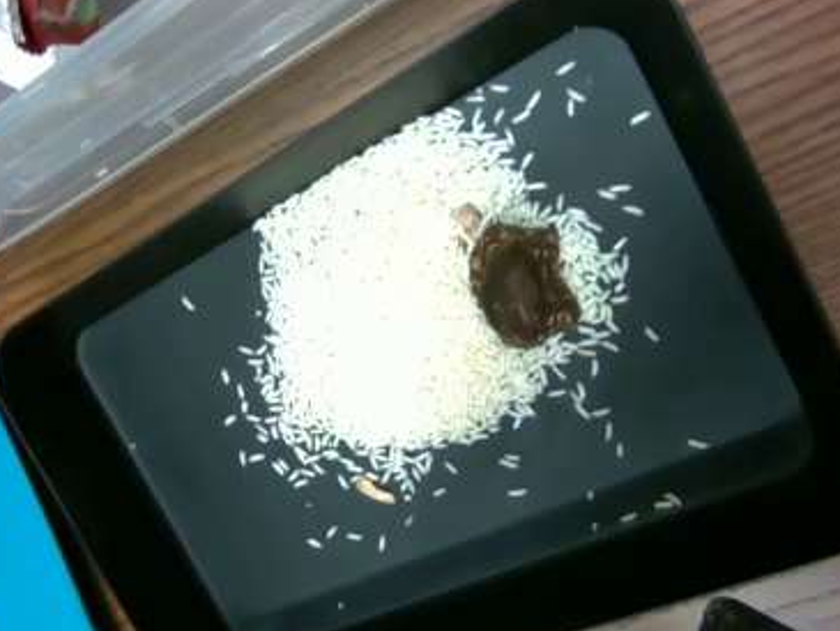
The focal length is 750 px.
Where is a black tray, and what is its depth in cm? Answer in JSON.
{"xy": [284, 627], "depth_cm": 33.1}
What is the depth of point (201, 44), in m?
0.243
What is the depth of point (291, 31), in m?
0.259
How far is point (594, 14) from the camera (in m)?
0.233
